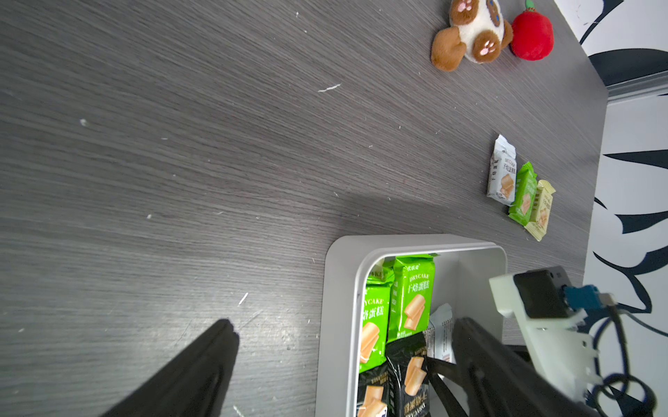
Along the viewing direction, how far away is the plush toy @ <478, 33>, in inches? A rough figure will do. Approx. 10 in
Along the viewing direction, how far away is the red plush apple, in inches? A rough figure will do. Approx. 13 in
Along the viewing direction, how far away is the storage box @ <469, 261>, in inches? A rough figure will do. Approx. 11 in
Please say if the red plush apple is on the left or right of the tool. Right
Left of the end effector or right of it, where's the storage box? Right
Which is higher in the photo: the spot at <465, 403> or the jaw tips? The jaw tips
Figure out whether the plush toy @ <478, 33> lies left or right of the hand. Right
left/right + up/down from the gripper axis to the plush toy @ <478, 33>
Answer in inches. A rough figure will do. 6 in to the right and 5 in up
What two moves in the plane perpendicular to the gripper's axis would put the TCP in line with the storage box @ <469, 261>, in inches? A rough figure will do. 6 in to the right and 4 in down
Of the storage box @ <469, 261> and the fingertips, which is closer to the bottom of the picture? The fingertips
